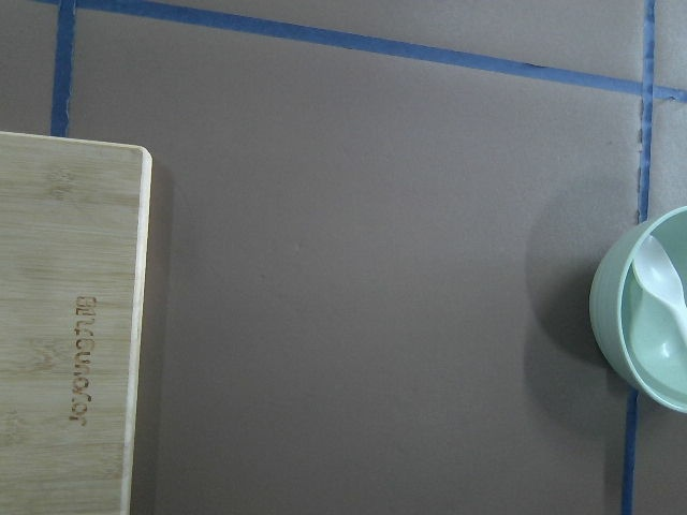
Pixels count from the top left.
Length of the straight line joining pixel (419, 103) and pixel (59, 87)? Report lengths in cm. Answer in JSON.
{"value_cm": 21.9}

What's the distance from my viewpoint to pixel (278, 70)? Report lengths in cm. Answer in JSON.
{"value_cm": 31.3}

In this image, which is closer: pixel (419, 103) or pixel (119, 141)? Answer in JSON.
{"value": "pixel (119, 141)"}

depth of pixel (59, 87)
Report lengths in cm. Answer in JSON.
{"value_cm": 28.5}

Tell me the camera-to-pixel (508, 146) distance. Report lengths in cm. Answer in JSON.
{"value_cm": 35.1}

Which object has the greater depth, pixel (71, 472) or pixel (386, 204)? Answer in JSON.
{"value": "pixel (386, 204)"}

